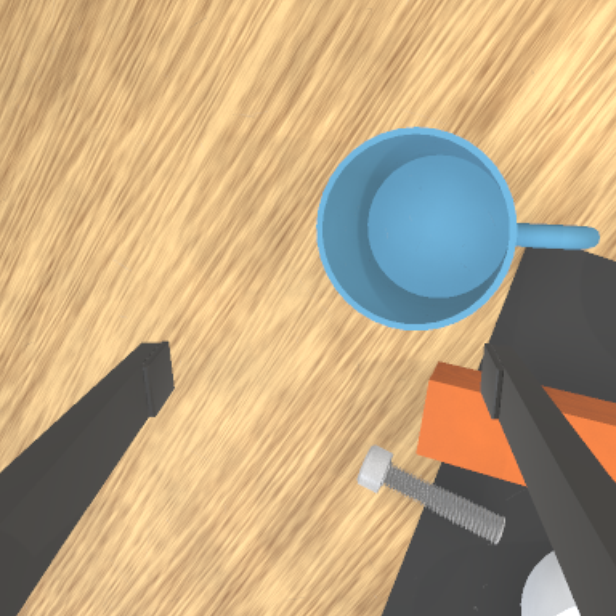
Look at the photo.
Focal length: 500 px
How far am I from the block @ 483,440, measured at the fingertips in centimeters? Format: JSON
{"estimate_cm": 14.8}
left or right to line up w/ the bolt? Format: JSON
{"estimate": "right"}
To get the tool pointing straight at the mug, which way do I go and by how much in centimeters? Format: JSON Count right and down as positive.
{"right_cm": 4.7, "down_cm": -0.5}
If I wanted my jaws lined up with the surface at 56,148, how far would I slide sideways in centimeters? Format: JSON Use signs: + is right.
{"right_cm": -21.9}
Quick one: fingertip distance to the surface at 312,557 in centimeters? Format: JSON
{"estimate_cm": 25.7}
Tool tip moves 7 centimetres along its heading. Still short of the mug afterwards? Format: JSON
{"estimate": true}
